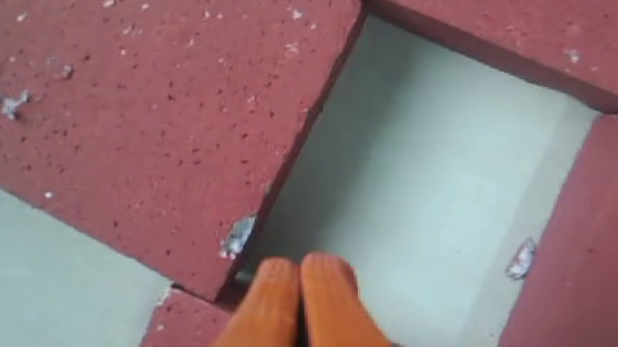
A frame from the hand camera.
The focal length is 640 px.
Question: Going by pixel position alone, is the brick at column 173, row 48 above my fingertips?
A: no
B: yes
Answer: B

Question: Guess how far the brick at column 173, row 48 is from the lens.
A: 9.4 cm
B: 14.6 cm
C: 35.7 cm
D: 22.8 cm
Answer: D

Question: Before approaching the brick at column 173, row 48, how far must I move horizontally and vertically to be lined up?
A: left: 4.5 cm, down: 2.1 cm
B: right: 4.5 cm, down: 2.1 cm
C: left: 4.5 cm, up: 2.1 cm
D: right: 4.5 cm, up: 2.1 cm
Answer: C

